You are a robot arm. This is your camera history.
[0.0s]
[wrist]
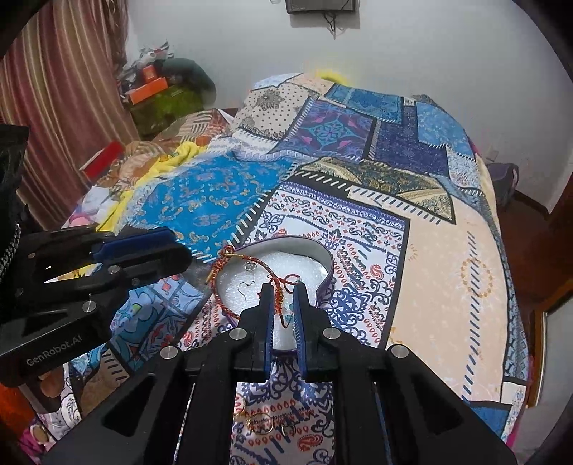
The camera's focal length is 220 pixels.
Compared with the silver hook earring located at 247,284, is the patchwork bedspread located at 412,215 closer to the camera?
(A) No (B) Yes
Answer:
(A)
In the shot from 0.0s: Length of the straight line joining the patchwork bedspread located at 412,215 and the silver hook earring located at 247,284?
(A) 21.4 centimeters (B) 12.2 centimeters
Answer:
(A)
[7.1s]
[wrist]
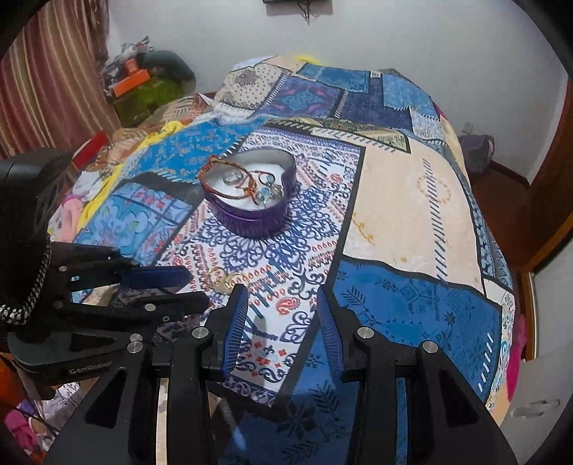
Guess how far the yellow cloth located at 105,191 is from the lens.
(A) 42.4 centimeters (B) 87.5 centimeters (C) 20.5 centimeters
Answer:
(A)
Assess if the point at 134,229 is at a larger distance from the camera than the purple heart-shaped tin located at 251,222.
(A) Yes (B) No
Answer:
(A)
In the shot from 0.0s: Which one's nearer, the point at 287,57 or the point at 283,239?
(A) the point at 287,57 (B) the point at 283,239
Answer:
(B)
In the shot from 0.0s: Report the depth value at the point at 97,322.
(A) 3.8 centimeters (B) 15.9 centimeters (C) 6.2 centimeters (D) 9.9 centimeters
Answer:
(C)
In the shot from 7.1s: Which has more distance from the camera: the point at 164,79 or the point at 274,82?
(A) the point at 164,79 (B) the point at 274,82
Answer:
(A)
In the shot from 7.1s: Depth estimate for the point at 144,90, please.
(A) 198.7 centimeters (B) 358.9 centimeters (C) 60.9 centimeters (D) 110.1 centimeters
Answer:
(D)
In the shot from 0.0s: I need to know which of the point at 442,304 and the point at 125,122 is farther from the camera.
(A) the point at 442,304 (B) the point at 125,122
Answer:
(B)
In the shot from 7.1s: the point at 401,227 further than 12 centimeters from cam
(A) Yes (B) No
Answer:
(A)
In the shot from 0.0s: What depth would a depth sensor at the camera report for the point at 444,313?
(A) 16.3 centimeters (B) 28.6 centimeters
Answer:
(A)
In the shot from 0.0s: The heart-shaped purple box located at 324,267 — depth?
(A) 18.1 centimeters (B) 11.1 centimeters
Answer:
(A)
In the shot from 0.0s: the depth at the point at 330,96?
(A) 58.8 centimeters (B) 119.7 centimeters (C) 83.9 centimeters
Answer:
(A)
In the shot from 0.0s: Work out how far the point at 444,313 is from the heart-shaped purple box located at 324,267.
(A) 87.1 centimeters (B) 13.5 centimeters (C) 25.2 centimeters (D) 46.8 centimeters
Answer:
(B)
